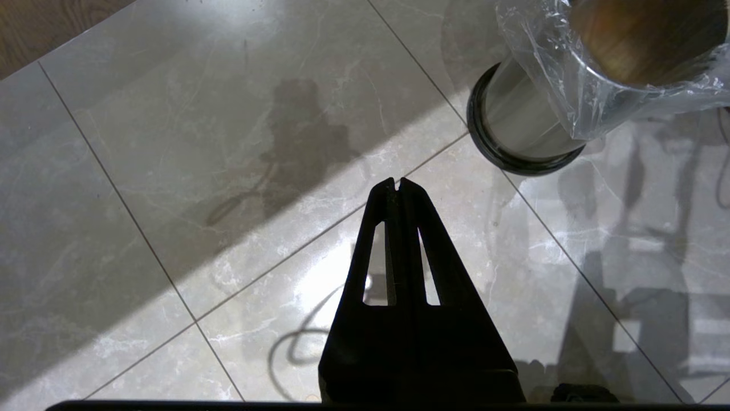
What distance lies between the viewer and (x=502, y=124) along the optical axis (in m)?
0.62

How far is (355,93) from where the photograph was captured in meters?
0.72

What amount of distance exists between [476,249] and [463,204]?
85 millimetres

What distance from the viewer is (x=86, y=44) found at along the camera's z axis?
0.73 meters

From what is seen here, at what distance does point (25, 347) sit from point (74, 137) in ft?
1.26

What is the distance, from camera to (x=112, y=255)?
663 millimetres

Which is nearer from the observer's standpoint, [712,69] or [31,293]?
[712,69]

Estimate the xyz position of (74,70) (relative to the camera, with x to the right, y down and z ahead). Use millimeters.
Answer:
(-569, -281, 719)

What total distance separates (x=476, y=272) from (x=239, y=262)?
1.381 feet

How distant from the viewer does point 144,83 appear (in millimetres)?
713

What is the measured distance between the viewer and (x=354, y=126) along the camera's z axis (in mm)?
707

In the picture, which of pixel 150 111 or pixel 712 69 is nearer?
pixel 712 69

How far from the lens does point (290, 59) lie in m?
0.73

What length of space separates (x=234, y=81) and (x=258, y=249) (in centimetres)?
33.2

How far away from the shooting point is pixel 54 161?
27.19 inches

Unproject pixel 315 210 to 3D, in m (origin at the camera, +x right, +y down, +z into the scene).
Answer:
(-0.092, -0.005, 0.677)

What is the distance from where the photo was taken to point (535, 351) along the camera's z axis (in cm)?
64.0

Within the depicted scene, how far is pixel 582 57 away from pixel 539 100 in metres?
0.12

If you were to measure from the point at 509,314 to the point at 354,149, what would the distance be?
40.5cm

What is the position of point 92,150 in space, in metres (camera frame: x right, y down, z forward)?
(-0.513, -0.118, 0.691)
